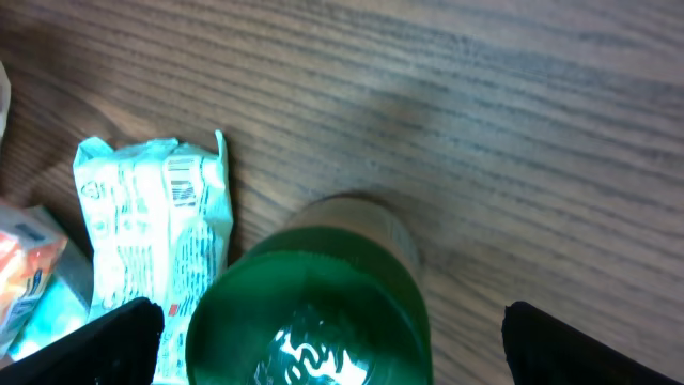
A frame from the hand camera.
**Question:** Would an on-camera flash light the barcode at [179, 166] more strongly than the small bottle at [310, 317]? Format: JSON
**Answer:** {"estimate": "no"}

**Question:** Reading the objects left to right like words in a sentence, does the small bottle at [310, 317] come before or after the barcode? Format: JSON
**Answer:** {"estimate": "after"}

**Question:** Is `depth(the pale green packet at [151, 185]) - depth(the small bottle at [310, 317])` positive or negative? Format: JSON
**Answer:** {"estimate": "positive"}

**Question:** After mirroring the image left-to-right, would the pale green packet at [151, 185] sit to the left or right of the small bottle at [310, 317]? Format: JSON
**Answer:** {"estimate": "right"}

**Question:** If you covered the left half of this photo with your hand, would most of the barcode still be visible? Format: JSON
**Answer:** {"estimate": "no"}

